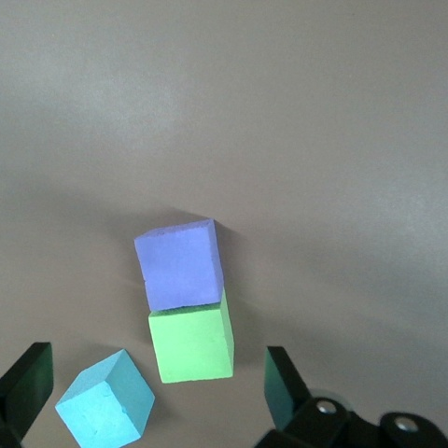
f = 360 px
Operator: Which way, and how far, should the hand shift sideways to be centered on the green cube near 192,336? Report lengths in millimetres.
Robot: Estimate: 19 mm right.
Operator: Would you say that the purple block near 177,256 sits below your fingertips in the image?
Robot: No.
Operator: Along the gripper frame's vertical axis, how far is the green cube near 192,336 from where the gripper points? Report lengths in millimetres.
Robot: You'd move 37 mm down.
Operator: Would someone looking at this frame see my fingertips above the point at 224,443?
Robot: Yes.
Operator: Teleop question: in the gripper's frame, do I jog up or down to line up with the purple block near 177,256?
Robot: It's up.
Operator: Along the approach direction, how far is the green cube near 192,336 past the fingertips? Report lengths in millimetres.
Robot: Roughly 127 mm ahead of the tips.
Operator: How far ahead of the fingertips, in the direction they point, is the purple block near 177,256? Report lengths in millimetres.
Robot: Close to 126 mm.
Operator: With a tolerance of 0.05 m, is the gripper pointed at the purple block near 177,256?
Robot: yes
